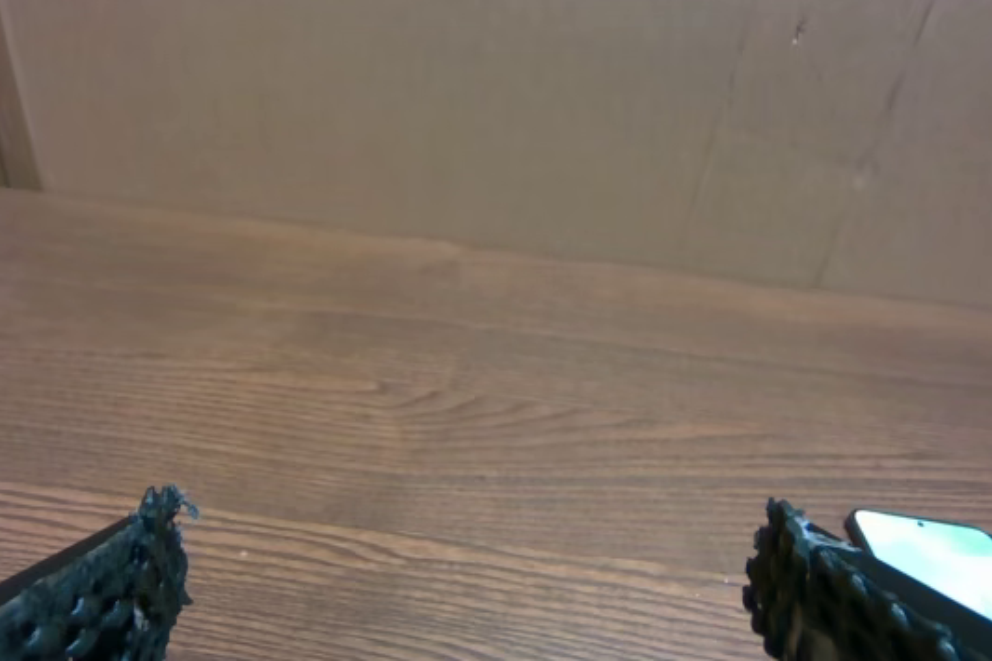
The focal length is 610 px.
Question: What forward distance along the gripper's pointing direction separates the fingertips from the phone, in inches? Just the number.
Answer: 6.2

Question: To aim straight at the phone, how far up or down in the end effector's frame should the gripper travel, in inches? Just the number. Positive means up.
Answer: -6.8

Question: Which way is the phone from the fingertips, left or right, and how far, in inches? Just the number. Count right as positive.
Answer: 9.7

